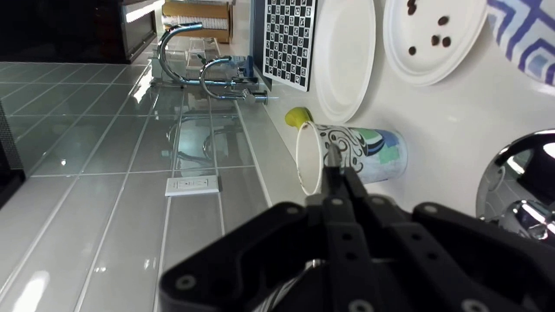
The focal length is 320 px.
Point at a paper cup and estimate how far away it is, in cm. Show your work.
Pixel: (373, 147)
Opposite edges: (296, 160), (402, 139)
Size in the image = √((402 - 296)² + (160 - 139)²) = 108 px
Physical size ≈ 13.2 cm
Distance = focal length × physical size / size in the image = 320 × 13.2 / 108 = 39.1 cm
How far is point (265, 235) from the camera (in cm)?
10.6
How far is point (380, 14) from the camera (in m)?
0.41
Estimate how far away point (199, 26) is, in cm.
106.8
